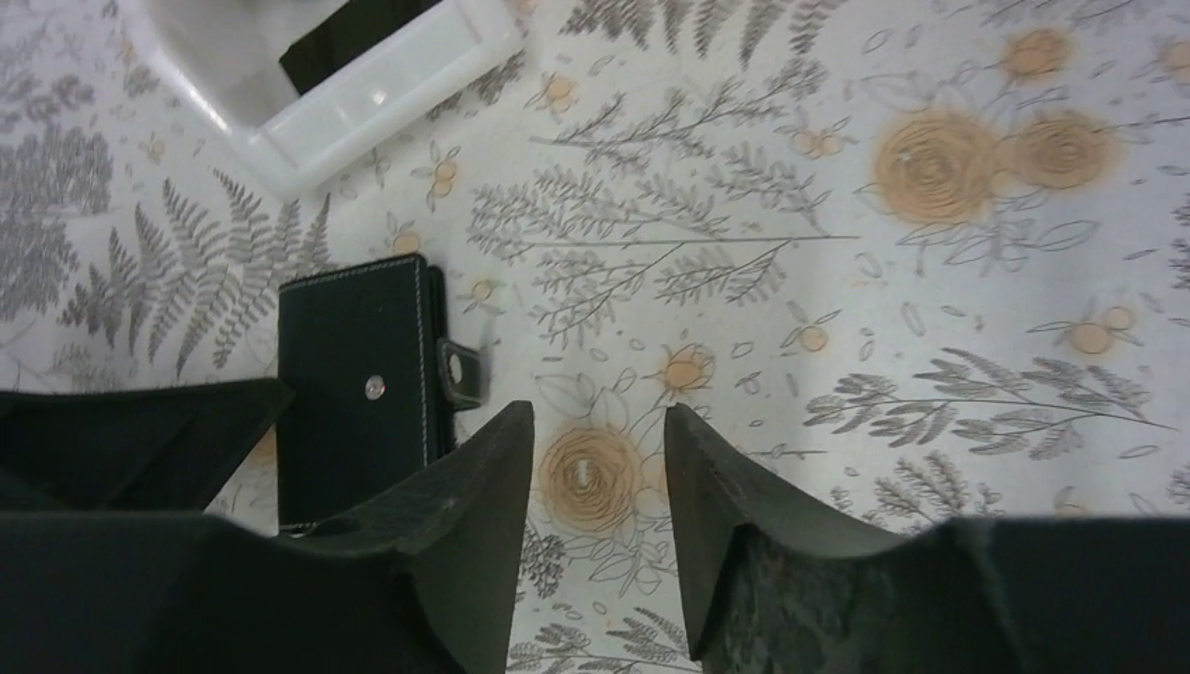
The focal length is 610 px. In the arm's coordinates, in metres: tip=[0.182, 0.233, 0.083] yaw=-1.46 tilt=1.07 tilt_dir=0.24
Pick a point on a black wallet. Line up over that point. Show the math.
Black wallet: at (382, 378)
Where the gripper would land: (648, 431)
Offset right in the picture ≈ -0.100 m
Offset up in the picture ≈ 0.020 m
Picture right, in the arm's axes = (cos(yaw), sin(yaw)) = (cos(-1.46), sin(-1.46)) = (0.111, -0.994)
Picture up, in the arm's axes = (-sin(yaw), cos(yaw)) = (0.994, 0.111)
Move = offset right × picture right + offset up × picture up = -0.100 × (0.111, -0.994) + 0.020 × (0.994, 0.111) = (0.009, 0.102) m
Target = tip + move = (0.182, 0.233) + (0.009, 0.102) = (0.191, 0.335) m
Length of the move = √(0.009² + 0.102²) = 0.102 m
Lined up before moving (within 0.02 m)? 0.102 ≥ 0.02, so no
